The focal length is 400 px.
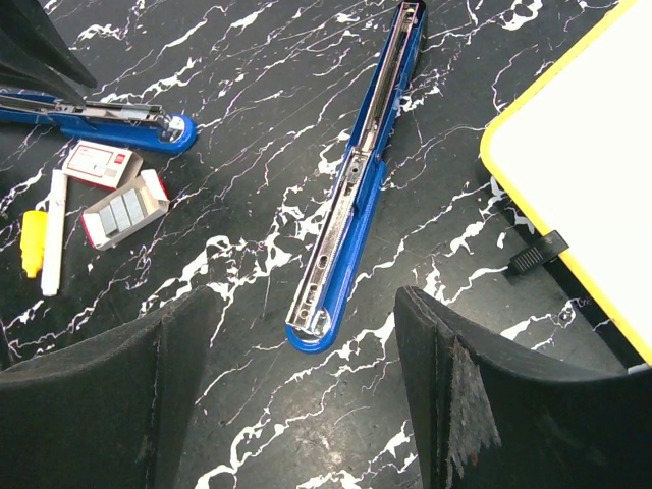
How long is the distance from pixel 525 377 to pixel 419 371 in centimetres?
6.0

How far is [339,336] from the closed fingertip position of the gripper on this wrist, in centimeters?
14.2

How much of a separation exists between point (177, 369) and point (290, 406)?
7.18 inches

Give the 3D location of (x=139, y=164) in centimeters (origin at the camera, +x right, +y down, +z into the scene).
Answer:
(-17.3, -7.7, 36.8)

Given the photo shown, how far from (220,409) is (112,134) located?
0.273 meters

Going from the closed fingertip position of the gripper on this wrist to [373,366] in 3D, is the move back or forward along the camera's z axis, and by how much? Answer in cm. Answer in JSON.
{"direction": "forward", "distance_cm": 12.2}

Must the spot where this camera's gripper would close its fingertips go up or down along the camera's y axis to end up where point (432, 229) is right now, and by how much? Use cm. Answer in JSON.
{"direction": "up", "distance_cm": 3.0}

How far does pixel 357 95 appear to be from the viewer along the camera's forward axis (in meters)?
0.338

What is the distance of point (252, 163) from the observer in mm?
342

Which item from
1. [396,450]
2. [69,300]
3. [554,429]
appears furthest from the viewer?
[69,300]

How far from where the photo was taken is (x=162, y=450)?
0.100 m

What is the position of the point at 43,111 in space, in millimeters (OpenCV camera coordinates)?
(-278, -134, 389)

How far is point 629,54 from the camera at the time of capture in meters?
0.213

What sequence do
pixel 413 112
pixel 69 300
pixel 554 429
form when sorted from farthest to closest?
pixel 69 300
pixel 413 112
pixel 554 429

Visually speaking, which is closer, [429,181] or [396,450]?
[396,450]

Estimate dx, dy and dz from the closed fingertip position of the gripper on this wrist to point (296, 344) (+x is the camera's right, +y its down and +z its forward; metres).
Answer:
(-0.013, 0.051, 0.133)

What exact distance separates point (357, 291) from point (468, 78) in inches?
7.56

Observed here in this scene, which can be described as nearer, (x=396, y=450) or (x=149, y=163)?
(x=396, y=450)

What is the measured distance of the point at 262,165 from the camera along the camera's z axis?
339 mm

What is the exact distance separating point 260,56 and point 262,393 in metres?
0.298

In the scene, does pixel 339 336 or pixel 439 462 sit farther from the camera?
pixel 339 336

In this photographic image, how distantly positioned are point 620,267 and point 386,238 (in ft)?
0.466

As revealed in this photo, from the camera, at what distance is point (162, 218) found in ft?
1.140

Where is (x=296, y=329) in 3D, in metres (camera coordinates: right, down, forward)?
(-0.021, 0.058, 0.286)

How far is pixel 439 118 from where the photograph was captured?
31.3 cm

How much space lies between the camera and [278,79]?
362 mm

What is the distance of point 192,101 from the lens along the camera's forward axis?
1.243ft
